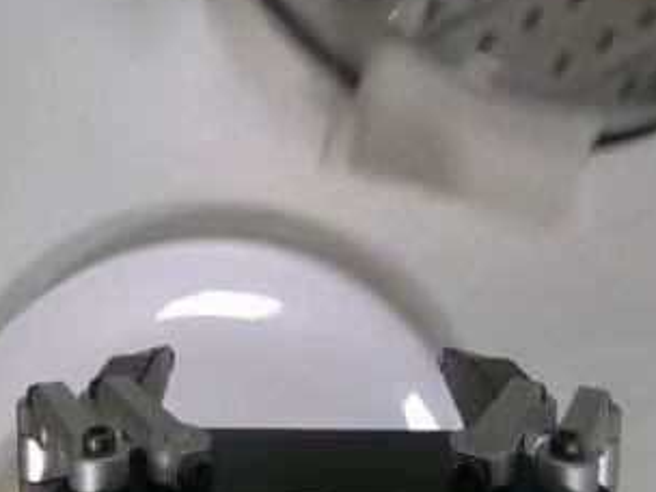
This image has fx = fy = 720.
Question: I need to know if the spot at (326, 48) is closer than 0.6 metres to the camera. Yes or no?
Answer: yes

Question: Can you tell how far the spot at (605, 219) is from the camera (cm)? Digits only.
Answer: 47.8

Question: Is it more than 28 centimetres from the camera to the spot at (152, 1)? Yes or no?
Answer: yes

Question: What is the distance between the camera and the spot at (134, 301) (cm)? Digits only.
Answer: 39.6

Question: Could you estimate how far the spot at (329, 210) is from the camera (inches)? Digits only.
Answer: 17.3

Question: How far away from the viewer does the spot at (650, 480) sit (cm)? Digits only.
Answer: 47.4

